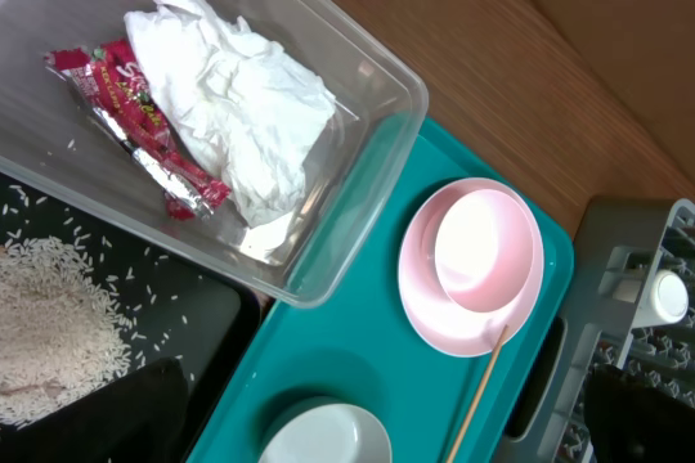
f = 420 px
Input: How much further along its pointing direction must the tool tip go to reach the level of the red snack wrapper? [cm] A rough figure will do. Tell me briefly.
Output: Approximately 22 cm.
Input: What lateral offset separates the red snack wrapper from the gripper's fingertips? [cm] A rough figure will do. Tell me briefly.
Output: Roughly 18 cm left for the red snack wrapper.
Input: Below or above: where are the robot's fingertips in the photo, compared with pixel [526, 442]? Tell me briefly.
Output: In the photo, the robot's fingertips are above pixel [526, 442].
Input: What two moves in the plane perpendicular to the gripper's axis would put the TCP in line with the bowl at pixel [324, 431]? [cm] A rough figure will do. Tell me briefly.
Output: The move is 6 cm left and 26 cm down.
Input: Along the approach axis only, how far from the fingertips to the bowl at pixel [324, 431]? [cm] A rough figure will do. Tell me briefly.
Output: About 19 cm.
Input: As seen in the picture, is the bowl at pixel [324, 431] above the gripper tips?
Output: No.
